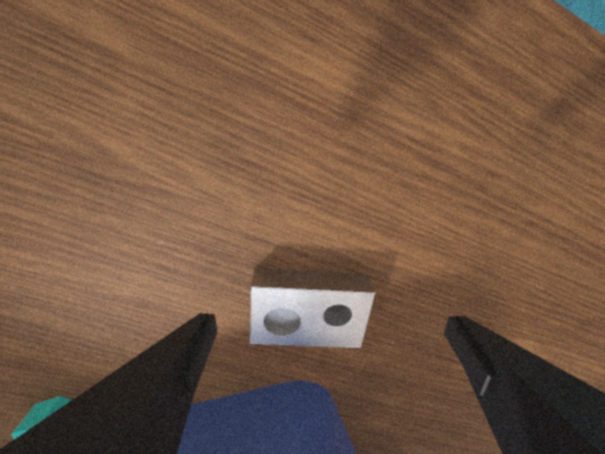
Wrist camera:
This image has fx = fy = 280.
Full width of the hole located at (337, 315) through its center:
0.6 inches
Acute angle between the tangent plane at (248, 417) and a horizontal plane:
90°
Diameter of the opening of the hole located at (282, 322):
0.8 inches
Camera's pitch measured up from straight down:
26°
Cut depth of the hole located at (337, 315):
0.5 inches
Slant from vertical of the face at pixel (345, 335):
90°
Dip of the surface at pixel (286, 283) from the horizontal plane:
88°
